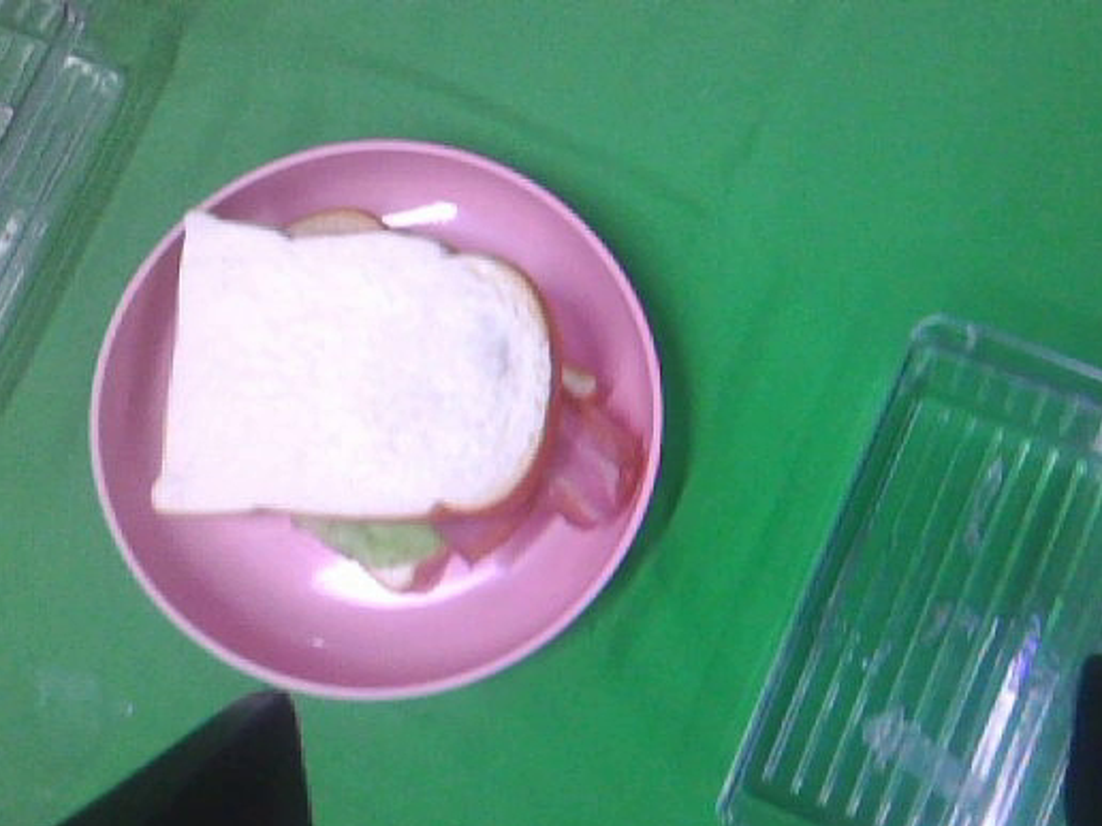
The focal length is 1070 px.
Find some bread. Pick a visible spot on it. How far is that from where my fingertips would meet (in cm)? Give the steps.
Where the fingertips would meet: at (668, 752), depth ≈ 12.0 cm
Bread: at (364, 374), depth ≈ 35.5 cm
Ahead = object depth - fingertip depth = 35.5 - 12.0 = 23.5 cm
Right of the fingertips ≈ -10.0 cm
Down from the fingertips ≈ -6.5 cm
Total distance = sqrt(ahead^2 + right^2 + down^2) = sqrt(23.5^2 + (-10.0)^2 + (-6.5)^2) = 26.4 cm
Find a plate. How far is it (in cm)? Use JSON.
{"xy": [250, 588], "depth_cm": 39.6}
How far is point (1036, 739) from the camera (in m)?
0.402
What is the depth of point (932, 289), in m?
0.421
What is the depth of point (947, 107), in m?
0.429
